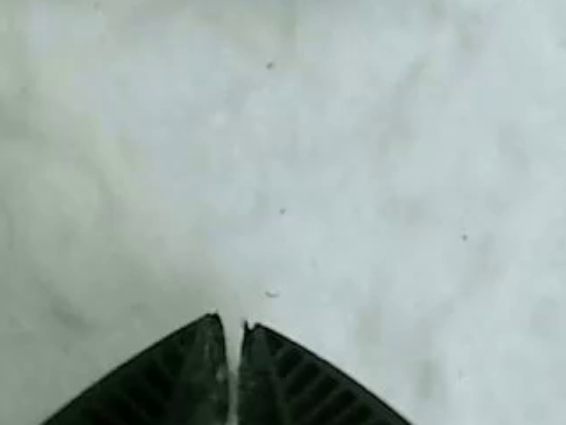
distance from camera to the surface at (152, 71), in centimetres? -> 15.6 centimetres, roughly.
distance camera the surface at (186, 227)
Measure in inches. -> Approximately 6.0 inches.
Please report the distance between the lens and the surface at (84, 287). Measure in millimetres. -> Looks like 148 millimetres.
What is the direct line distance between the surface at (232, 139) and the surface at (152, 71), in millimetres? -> Somewhere around 20 millimetres.
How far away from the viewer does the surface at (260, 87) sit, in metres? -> Somewhere near 0.156 metres.
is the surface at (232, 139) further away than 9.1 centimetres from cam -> Yes.
